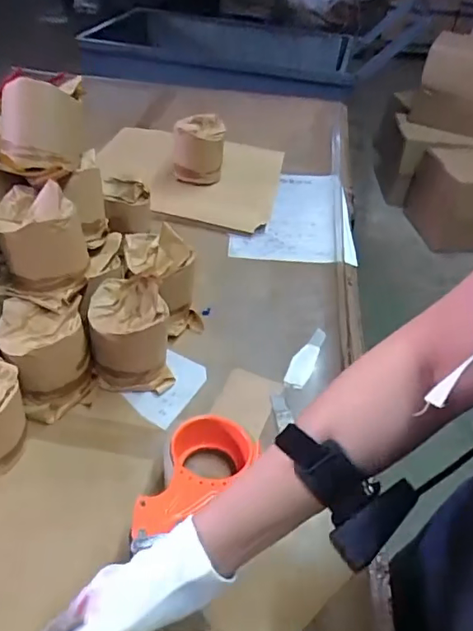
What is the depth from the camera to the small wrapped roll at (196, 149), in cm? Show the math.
Opposite edges: (199, 114), (199, 185)
Physical size across the view ≈ 14.0 cm
Apparent size = 185 - 114 = 71 px
Focal length ≈ 510 px
Distance from the camera = focal length × physical size / apparent size = 510 × 14.0 / 71 = 100.6 cm
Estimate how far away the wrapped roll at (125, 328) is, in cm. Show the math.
Opposite edges: (131, 277), (131, 391)
Physical size across the view ≈ 13.8 cm
Apparent size = 391 - 277 = 114 px
Distance from the camera = focal length × physical size / apparent size = 510 × 13.8 / 114 = 61.7 cm
